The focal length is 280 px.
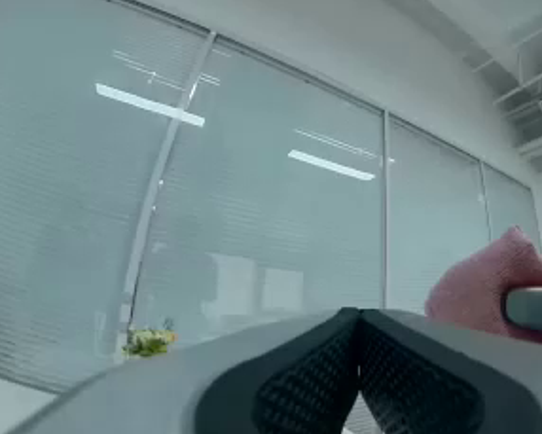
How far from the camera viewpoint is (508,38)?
1.674 metres

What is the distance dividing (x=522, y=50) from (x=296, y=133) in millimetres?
2482

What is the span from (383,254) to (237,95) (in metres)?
1.057

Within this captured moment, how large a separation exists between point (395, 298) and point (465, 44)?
2.383 meters

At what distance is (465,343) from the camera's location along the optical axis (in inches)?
2.83

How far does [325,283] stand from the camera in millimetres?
1241

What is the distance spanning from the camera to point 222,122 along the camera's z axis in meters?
1.207

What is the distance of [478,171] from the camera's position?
1907 mm

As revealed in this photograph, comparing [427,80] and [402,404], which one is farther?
[427,80]

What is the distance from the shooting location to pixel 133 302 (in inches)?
38.59

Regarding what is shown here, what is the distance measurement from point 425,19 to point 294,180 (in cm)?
201.9

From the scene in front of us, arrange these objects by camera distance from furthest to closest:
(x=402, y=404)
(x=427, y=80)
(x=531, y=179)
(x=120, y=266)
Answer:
(x=531, y=179) > (x=427, y=80) > (x=120, y=266) > (x=402, y=404)

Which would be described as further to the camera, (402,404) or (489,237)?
(489,237)

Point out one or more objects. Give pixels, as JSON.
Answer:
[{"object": "glass wall", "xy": [215, 235]}]

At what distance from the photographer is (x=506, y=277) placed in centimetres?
14.2

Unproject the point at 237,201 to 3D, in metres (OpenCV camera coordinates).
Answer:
(-0.134, -0.059, 1.174)

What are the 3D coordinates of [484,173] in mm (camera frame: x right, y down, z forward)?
(1769, -328, 1939)

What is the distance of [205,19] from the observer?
1236 mm
